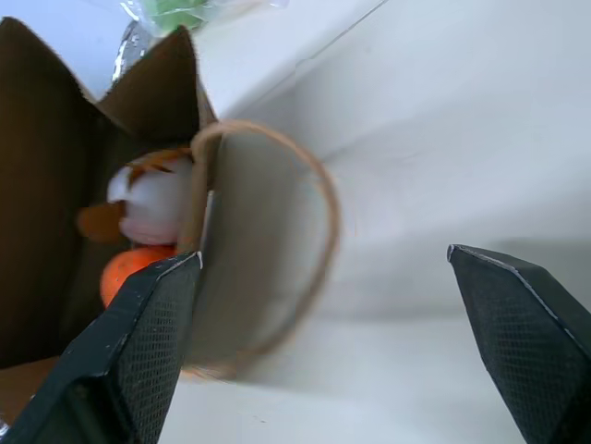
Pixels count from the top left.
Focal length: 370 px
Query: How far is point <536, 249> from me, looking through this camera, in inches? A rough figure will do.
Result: 4 in
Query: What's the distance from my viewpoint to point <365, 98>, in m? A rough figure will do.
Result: 0.19 m
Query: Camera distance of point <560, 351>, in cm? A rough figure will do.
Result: 6 cm
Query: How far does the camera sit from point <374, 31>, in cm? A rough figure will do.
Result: 20 cm
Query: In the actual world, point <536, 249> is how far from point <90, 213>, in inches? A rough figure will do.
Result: 9 in
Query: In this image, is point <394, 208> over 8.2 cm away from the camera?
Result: Yes
